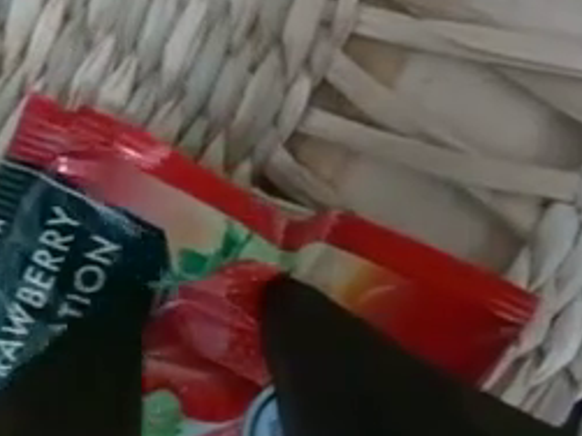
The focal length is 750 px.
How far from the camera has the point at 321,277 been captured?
0.330 ft

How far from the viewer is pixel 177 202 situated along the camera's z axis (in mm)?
98

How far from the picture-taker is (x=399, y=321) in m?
0.100

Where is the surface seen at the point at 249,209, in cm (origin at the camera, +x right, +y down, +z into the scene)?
(-0.6, -0.1, 9.9)

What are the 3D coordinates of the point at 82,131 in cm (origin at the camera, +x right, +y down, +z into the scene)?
(-2.7, -1.1, 9.5)

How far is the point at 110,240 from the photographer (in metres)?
0.099

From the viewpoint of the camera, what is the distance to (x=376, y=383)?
76mm

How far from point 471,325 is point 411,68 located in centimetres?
3.3

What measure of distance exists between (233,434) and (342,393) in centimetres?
2.8

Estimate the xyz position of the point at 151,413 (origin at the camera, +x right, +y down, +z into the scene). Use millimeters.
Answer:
(-19, 26, 100)

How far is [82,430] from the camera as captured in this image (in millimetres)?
63

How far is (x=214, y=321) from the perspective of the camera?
0.331 feet

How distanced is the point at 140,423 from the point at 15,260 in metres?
0.029

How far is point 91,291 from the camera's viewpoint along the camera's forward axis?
3.92 inches

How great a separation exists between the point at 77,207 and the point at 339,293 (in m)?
0.036

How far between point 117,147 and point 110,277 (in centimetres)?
1.8

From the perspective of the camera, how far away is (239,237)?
100 millimetres
